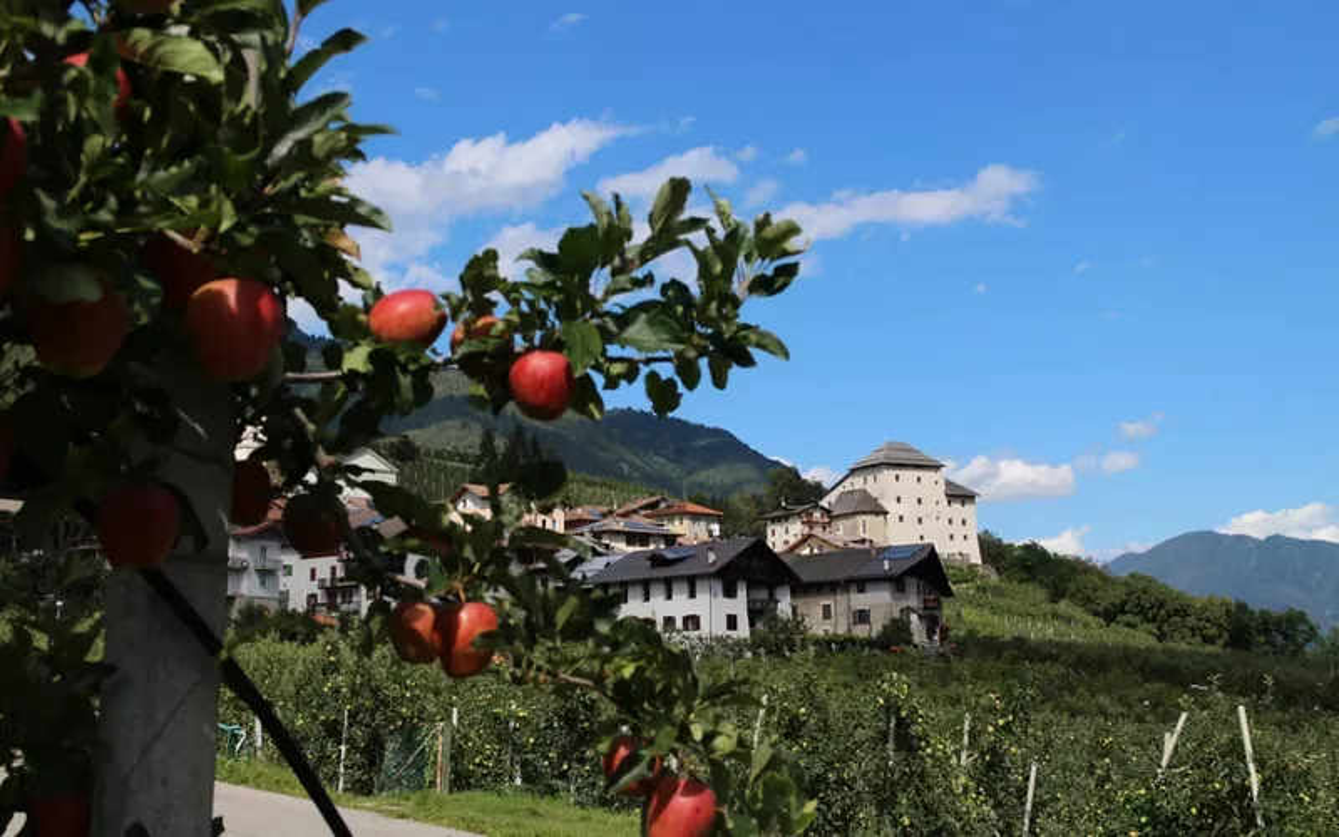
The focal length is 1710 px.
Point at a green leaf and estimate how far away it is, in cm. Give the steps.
Location: (171, 54)
Endpoints: (119, 34), (221, 69)
Size in the image = √((221 - 119)² + (69 - 34)²) = 108 px
True size ≈ 8.1 cm
Distance from the camera = focal length × true size / size in the image = 1710 × 8.1 / 108 = 128.2 cm
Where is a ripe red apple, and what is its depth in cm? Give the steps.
Location: (77, 330)
Endpoints: (32, 342), (129, 318)
Size in the image = √((129 - 32)² + (342 - 318)²) = 100 px
True size ≈ 7.4 cm
Distance from the camera = focal length × true size / size in the image = 1710 × 7.4 / 100 = 126.5 cm
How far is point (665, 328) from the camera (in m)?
1.289
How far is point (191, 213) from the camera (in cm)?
127.4
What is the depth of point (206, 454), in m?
1.285
